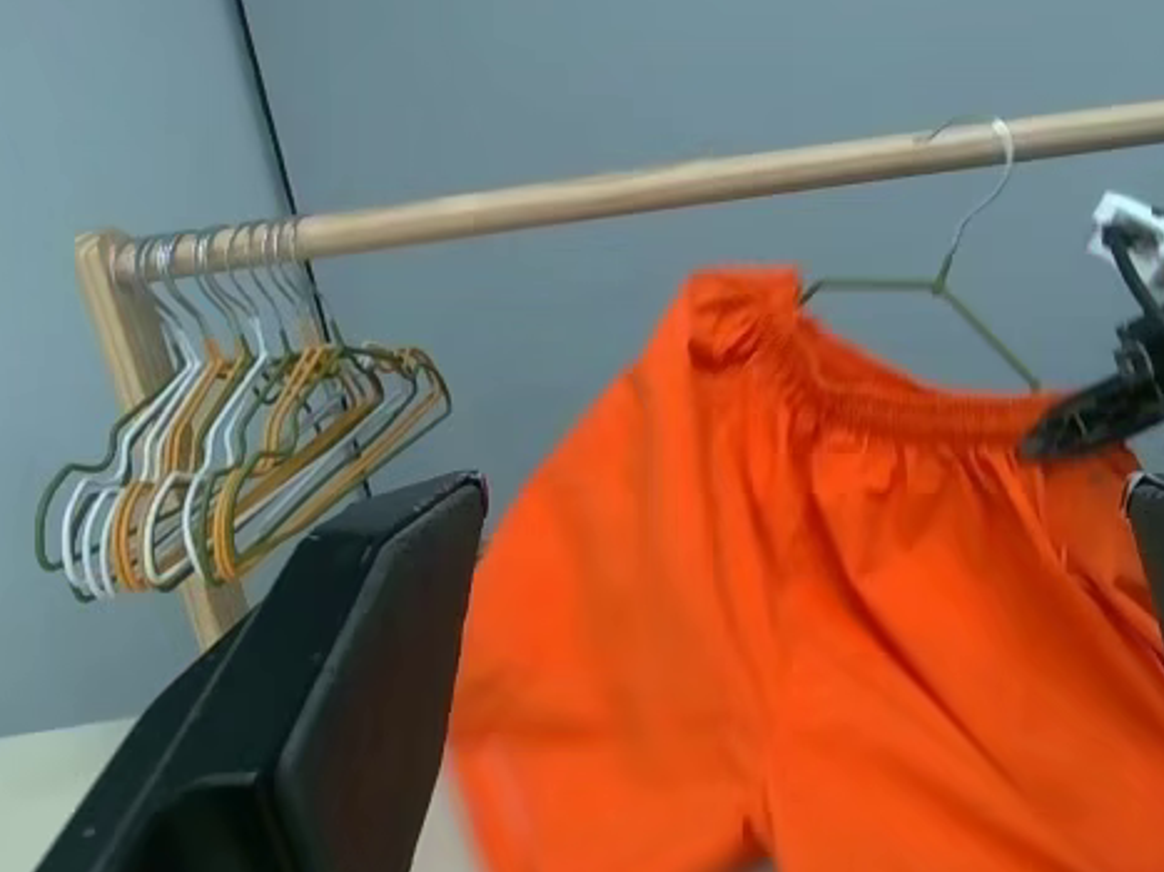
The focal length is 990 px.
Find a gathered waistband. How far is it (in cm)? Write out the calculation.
Location: (748, 317)
Edges: (689, 288), (1005, 440)
Size in the image = sqrt((1005 - 689)**2 + (440 - 288)**2) = 351 px
Actual size ~ 17.8 cm
Depth = focal length * actual size / size in the image = 990 * 17.8 / 351 = 50.2 cm
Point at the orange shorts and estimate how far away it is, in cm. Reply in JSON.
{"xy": [788, 616], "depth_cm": 49.7}
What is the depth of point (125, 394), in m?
0.645
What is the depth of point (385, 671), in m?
0.075
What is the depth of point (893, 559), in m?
0.506
